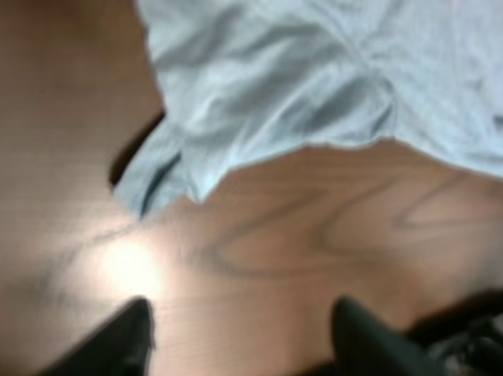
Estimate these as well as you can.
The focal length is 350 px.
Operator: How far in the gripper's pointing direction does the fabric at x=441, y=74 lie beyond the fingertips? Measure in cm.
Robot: 23.0 centimetres
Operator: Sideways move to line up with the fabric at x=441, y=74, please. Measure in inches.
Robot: 6.6 inches to the right
